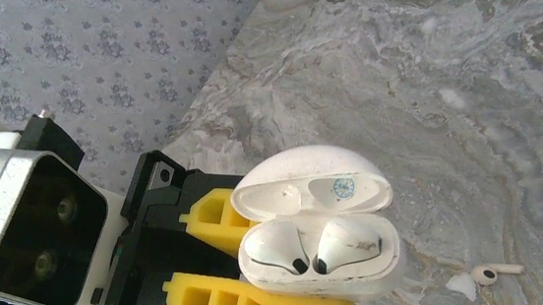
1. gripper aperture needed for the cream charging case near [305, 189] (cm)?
about 4.2 centimetres
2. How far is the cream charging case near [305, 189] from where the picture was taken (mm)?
about 111 millimetres
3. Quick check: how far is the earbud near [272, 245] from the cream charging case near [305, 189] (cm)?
about 2.0 centimetres
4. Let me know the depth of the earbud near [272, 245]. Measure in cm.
about 11.6 centimetres
